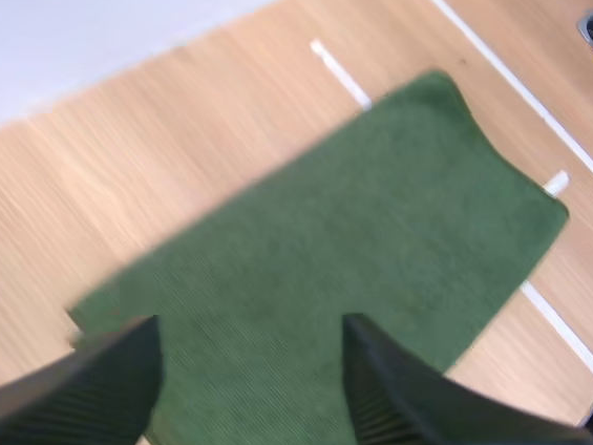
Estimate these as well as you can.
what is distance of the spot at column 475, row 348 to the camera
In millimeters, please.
~320 millimeters
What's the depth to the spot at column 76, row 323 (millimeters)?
~263 millimeters
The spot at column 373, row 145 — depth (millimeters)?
~362 millimeters
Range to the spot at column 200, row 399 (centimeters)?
~26.4 centimeters
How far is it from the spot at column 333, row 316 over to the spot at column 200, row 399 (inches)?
~4.3 inches
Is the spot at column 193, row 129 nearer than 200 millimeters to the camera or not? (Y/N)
N
